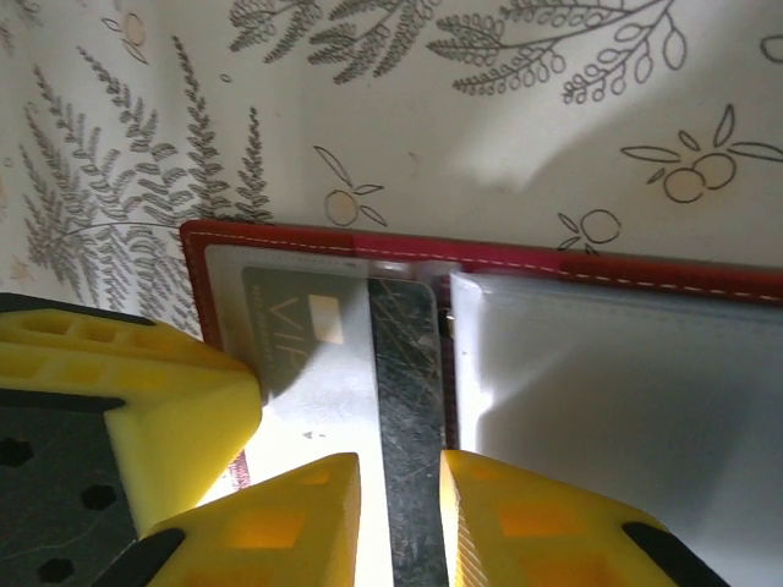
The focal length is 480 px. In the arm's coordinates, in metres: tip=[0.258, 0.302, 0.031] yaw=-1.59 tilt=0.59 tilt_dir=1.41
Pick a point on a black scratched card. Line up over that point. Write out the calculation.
Black scratched card: at (406, 367)
Going straight down, the gripper lands at: (440, 432)
Error right in the picture ≈ -0.007 m
Error up in the picture ≈ 0.014 m
Picture right, in the arm's axes = (cos(yaw), sin(yaw)) = (cos(-1.59), sin(-1.59)) = (-0.019, -1.000)
Picture up, in the arm's axes = (-sin(yaw), cos(yaw)) = (1.000, -0.019)
Move = error right × picture right + error up × picture up = -0.007 × (-0.019, -1.000) + 0.014 × (1.000, -0.019) = (0.014, 0.007) m
Target = tip + move = (0.258, 0.302) + (0.014, 0.007) = (0.272, 0.309) m
Distance to move = √(0.014² + 0.007²) = 0.016 m
Lined up before moving (within 0.02 m)? 0.016 < 0.02, so yes
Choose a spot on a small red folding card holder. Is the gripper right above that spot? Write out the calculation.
Small red folding card holder: at (551, 259)
Going straight down, the gripper lands at: (440, 432)
Error right in the picture ≈ 0.020 m
Error up in the picture ≈ 0.042 m
Picture right, in the arm's axes = (cos(yaw), sin(yaw)) = (cos(-1.59), sin(-1.59)) = (-0.019, -1.000)
Picture up, in the arm's axes = (-sin(yaw), cos(yaw)) = (1.000, -0.019)
Move = error right × picture right + error up × picture up = 0.020 × (-0.019, -1.000) + 0.042 × (1.000, -0.019) = (0.042, -0.021) m
Target = tip + move = (0.258, 0.302) + (0.042, -0.021) = (0.300, 0.281) m
Distance to move = √(0.042² + (-0.021)²) = 0.047 m
Lined up (within 0.02 m)? 0.047 ≥ 0.02, so no
